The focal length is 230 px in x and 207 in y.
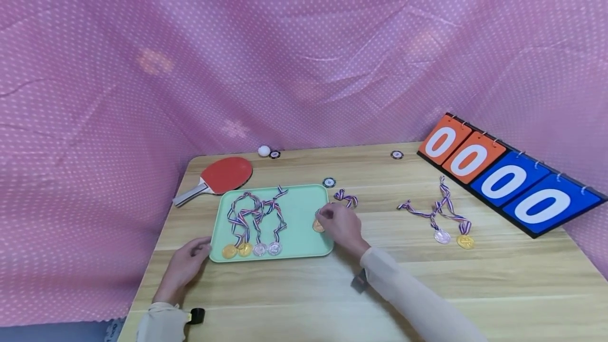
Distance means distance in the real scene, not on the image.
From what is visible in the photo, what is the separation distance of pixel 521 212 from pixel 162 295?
806 millimetres

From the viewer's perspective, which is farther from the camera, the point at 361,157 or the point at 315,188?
the point at 361,157

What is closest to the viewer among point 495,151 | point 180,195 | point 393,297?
point 393,297

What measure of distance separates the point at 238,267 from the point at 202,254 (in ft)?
0.30

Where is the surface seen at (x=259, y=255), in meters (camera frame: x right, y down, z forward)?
(-0.118, 0.226, 0.554)

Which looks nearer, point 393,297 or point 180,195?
point 393,297

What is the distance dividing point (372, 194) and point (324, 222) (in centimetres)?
18.7

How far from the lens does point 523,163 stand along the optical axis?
508 millimetres

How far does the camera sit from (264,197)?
2.143 feet

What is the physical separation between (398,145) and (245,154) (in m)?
0.52

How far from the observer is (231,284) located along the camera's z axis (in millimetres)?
521

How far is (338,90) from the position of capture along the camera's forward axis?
1.836 feet

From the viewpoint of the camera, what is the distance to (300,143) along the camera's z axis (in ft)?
2.50

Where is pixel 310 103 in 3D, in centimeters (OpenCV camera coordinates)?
(0.7, -20.0, 60.8)

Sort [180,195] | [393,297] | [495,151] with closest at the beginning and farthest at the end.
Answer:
[393,297], [495,151], [180,195]

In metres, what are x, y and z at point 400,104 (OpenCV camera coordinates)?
(0.254, -0.204, 0.630)

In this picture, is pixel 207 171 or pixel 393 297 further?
pixel 207 171

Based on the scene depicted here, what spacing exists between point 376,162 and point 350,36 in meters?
0.40

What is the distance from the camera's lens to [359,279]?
18.05 inches

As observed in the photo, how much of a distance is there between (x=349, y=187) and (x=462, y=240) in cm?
30.4

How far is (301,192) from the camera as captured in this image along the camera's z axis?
2.153ft

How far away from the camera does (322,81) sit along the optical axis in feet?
1.76

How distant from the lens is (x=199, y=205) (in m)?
0.66
